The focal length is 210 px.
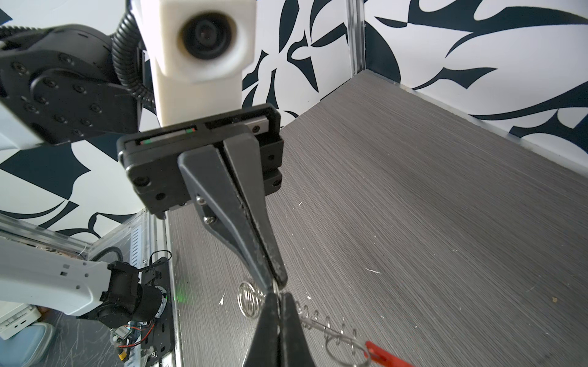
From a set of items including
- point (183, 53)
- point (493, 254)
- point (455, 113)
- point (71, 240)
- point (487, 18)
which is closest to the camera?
point (183, 53)

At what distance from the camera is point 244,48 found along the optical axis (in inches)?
3.26

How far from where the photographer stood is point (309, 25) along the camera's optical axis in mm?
541

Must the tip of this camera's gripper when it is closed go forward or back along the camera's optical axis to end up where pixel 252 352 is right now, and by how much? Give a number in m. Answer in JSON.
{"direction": "back", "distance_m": 0.032}

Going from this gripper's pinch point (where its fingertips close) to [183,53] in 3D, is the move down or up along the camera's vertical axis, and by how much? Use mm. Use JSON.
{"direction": "up", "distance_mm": 96}

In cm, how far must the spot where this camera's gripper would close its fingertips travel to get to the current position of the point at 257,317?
33.0

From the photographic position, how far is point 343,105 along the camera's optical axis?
0.575m

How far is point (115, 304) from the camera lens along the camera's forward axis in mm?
353

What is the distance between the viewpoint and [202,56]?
80 mm

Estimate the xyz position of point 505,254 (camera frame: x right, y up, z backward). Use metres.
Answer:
(0.322, -0.092, -0.293)

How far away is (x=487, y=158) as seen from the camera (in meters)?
0.367

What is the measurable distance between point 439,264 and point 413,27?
0.467m

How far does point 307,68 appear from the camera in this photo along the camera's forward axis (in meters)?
0.611

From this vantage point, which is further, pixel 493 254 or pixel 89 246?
pixel 89 246

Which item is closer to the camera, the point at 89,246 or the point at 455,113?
the point at 455,113

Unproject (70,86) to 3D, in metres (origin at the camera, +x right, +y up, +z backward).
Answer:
(-0.144, 0.064, -0.140)

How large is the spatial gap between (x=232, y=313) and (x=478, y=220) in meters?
0.448

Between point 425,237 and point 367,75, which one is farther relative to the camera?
point 367,75

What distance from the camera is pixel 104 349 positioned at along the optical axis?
44.8 centimetres

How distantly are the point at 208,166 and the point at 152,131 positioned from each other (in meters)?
0.038

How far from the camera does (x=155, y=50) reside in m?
0.072

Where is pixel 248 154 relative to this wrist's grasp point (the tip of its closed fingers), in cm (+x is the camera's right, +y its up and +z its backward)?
(-1.8, 6.7, -2.7)

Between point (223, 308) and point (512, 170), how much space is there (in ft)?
1.854

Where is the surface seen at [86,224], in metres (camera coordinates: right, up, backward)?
(-0.580, -0.110, -0.610)

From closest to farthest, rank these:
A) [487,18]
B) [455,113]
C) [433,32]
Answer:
[487,18] < [433,32] < [455,113]

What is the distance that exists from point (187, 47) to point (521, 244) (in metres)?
0.454

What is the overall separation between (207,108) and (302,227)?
344 mm
